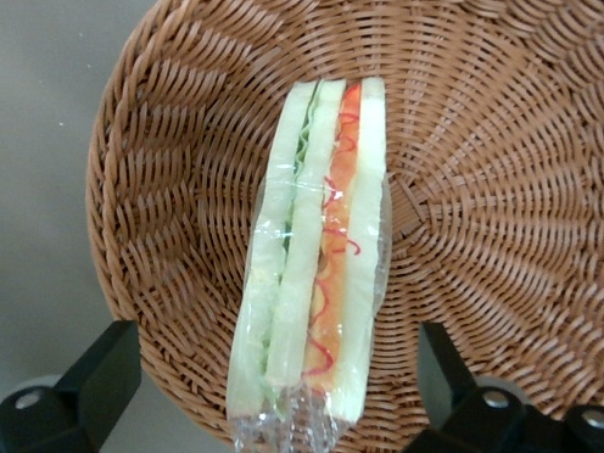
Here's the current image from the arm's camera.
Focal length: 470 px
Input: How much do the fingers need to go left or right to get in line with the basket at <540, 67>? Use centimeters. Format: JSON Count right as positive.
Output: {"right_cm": 12.5}
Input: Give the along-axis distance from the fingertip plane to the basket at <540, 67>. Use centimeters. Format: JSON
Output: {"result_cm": 9.1}
